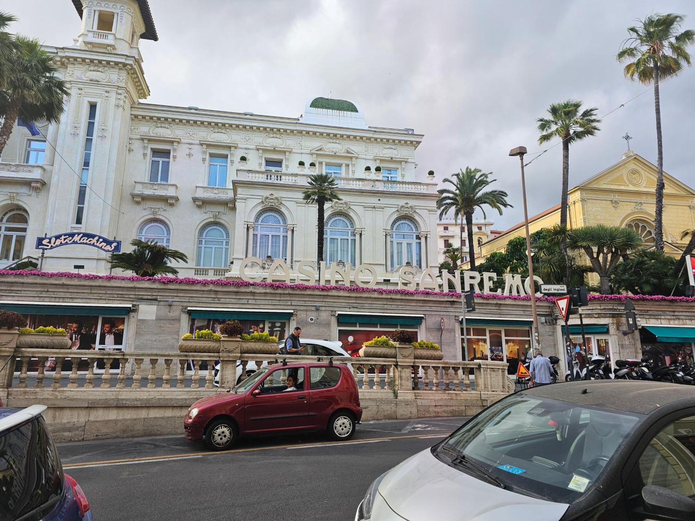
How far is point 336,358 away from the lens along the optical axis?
11562 millimetres

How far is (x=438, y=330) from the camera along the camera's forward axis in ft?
73.2

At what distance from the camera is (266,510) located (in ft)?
15.8

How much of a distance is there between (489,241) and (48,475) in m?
61.5

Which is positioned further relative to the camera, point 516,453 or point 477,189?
point 477,189

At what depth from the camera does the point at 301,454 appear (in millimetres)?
7371

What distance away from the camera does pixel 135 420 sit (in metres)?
9.48

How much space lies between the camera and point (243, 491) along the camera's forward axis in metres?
5.46

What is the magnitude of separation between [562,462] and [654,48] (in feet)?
122

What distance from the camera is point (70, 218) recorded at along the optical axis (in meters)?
28.5

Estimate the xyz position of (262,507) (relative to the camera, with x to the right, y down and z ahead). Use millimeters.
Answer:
(-968, 2818, 4906)

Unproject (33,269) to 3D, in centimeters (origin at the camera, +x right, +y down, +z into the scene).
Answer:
(-1606, 44, 2202)

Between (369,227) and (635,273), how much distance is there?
17835 millimetres

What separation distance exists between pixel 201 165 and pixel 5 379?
1036 inches

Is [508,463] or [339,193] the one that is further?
[339,193]

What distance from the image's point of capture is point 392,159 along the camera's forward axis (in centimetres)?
3653

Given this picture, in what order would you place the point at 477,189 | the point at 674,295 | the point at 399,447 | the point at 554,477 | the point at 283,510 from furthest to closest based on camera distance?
1. the point at 477,189
2. the point at 674,295
3. the point at 399,447
4. the point at 283,510
5. the point at 554,477

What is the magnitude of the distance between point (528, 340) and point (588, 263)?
20.9 meters

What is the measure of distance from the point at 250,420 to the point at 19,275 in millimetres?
15983

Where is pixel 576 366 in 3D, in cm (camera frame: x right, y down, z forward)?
(887, 411, 1669)

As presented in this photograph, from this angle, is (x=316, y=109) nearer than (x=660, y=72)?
No

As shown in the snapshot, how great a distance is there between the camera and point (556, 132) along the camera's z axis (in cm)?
3069

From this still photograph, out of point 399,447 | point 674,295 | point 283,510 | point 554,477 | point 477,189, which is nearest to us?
point 554,477
